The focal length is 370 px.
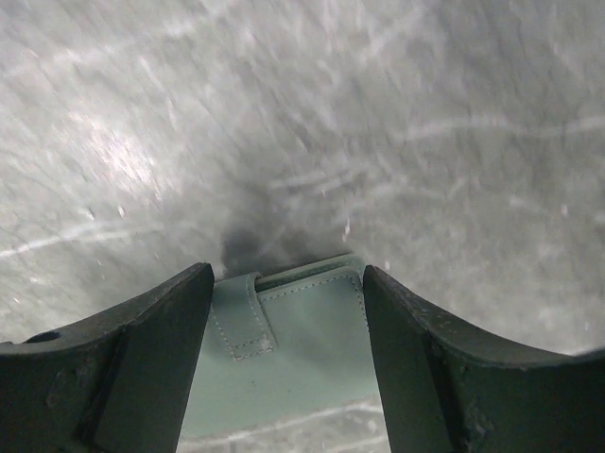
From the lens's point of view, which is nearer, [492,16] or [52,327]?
[492,16]

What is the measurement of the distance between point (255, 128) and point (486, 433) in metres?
0.12

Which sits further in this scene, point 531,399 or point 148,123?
point 148,123

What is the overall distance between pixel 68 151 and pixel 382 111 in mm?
126

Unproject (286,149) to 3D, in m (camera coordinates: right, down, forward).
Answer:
(-0.006, -0.032, 0.150)

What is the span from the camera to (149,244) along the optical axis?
16.1 cm

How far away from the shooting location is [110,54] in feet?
0.44

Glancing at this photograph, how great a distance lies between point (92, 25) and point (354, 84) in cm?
9.7

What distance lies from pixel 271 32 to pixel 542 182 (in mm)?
131

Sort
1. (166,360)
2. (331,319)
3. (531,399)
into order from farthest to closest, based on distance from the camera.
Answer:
(331,319), (166,360), (531,399)

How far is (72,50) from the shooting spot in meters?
0.13

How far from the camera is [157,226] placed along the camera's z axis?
15.8 cm

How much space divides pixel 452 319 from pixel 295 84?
0.330 feet

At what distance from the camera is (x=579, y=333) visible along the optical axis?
0.19m

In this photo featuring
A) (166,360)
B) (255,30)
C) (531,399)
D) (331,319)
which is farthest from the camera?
(331,319)

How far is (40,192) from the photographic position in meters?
0.15

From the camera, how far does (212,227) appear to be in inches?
6.30

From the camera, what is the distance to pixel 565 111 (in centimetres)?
15.1

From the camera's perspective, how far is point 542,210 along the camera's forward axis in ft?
0.55

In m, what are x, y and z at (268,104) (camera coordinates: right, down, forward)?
(-0.013, -0.049, 0.144)

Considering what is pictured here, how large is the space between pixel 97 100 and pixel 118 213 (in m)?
0.04

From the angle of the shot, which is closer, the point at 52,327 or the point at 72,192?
the point at 72,192

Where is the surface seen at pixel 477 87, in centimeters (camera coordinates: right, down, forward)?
(7.0, -5.6, 14.6)
